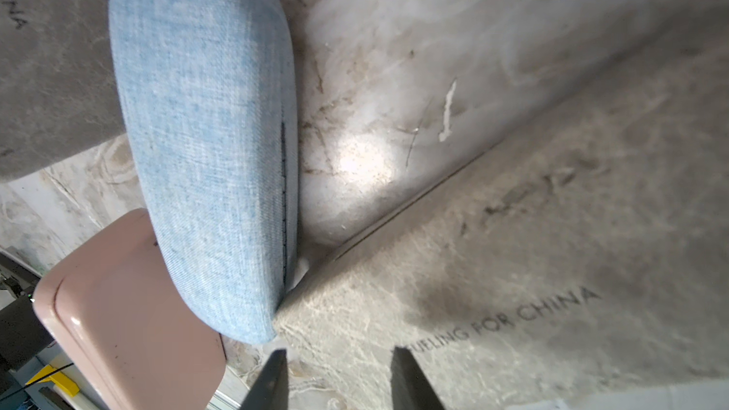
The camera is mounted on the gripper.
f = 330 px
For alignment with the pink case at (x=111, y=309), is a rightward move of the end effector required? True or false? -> False.
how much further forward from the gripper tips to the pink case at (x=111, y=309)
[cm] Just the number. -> 5.1
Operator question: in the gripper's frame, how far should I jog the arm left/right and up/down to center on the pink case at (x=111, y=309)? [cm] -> left 11.1 and down 3.3
